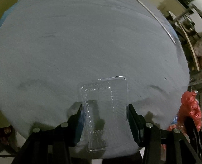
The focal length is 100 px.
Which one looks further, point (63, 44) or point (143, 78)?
point (143, 78)

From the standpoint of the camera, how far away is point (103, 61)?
19.8 centimetres

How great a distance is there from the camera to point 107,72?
0.641 ft

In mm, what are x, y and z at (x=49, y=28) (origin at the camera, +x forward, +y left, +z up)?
(183, 124, 126)

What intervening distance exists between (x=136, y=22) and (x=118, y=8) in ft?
0.273

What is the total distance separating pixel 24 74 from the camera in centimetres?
14.7

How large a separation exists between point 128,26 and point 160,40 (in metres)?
0.143

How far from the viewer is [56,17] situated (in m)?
0.195

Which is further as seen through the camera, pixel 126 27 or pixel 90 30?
pixel 126 27

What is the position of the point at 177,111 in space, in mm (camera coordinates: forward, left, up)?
(230, -247, -96)

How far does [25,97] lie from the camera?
0.458 feet

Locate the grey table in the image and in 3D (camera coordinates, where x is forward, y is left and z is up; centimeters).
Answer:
[90, 44], at (20.0, 2.4, 8.1)

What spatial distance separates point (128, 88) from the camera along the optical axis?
199 millimetres

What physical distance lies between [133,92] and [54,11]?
0.983 ft

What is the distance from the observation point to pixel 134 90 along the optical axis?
20.2 centimetres

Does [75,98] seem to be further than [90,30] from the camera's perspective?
No

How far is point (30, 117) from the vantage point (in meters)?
0.134

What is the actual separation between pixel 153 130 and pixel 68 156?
7.0cm
